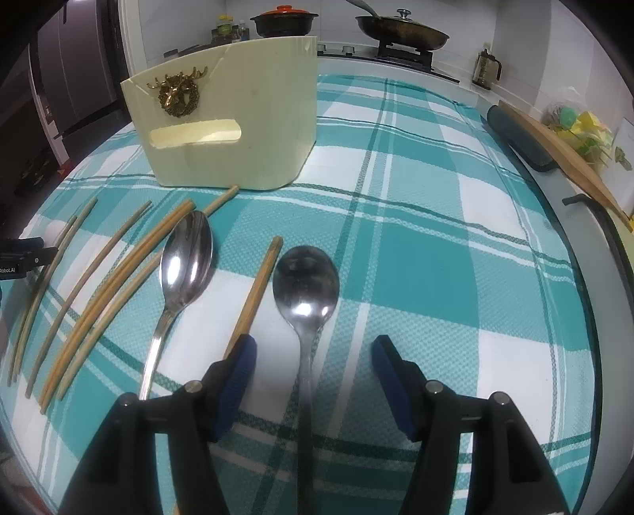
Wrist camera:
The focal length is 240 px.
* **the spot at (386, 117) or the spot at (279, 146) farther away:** the spot at (386, 117)
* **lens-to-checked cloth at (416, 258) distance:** 153 mm
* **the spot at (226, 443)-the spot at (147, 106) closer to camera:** the spot at (226, 443)
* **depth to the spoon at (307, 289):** 119 mm
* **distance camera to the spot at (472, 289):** 138 mm
